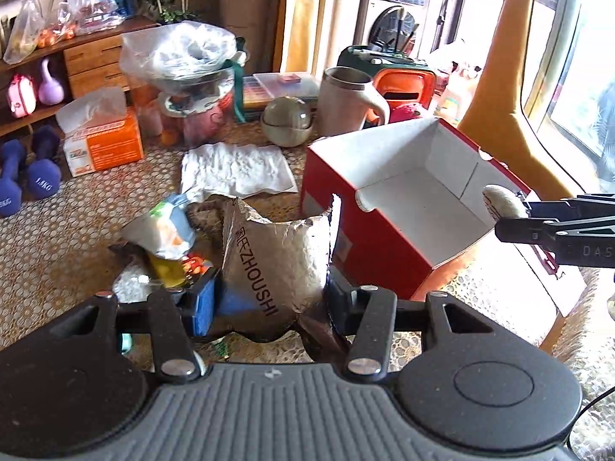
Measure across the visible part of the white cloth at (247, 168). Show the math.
Physical size: about 17.0 cm
Edges: (181, 174), (288, 165)
Size in the image = sqrt((288 - 181)^2 + (174 - 165)^2) = 107 px
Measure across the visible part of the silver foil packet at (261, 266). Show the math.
Physical size: about 4.7 cm
Edges: (222, 265), (327, 270)
Size in the image = sqrt((327 - 222)^2 + (270 - 265)^2) = 105 px
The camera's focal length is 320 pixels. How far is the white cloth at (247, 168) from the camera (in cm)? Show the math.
Distance = focal length * physical size / size in the image = 320 * 17.0 / 107 = 50.8 cm
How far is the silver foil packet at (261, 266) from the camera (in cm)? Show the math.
Distance = focal length * physical size / size in the image = 320 * 4.7 / 105 = 14.3 cm
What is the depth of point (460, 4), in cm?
208.4
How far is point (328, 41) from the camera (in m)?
1.636
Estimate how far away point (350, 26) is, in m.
1.627
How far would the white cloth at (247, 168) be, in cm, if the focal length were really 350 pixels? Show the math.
Distance = focal length * physical size / size in the image = 350 * 17.0 / 107 = 55.6 cm
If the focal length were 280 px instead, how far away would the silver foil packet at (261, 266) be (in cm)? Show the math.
Distance = focal length * physical size / size in the image = 280 * 4.7 / 105 = 12.5 cm
